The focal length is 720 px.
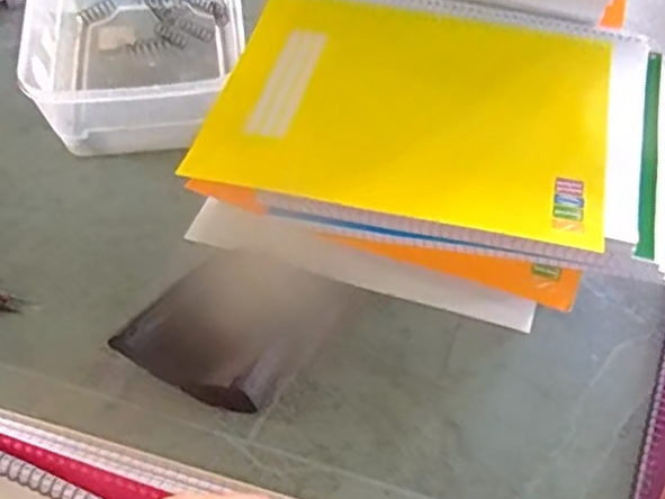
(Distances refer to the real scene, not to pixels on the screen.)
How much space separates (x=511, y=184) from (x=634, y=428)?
0.166 meters

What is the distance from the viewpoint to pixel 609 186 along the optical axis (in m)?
0.427

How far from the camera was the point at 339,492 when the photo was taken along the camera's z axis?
39.8 cm

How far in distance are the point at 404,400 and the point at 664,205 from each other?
0.207 m

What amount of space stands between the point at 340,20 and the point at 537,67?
14.3cm

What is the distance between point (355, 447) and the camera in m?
0.413

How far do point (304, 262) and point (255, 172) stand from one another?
0.084 metres

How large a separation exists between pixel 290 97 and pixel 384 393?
0.203 metres

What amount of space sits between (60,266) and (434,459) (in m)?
0.290

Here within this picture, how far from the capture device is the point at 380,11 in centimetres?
53.6

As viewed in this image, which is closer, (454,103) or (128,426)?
(128,426)

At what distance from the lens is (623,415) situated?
16.62 inches

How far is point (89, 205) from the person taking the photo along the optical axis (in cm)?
54.5

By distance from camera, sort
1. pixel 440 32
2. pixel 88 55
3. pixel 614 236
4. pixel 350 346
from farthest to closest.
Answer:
1. pixel 88 55
2. pixel 440 32
3. pixel 350 346
4. pixel 614 236

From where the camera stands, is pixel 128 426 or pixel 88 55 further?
pixel 88 55

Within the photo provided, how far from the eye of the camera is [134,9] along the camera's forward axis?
68.4cm

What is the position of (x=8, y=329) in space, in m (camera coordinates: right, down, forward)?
(-0.206, 0.052, 0.469)

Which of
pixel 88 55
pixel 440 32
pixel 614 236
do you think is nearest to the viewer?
pixel 614 236

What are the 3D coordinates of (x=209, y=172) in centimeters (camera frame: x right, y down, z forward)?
(-7.3, -4.5, 44.0)

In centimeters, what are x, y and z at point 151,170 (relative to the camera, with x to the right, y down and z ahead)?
(-13.6, -5.9, 56.0)

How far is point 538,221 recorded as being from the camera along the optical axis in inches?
16.17

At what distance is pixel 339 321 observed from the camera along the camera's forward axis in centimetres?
45.9
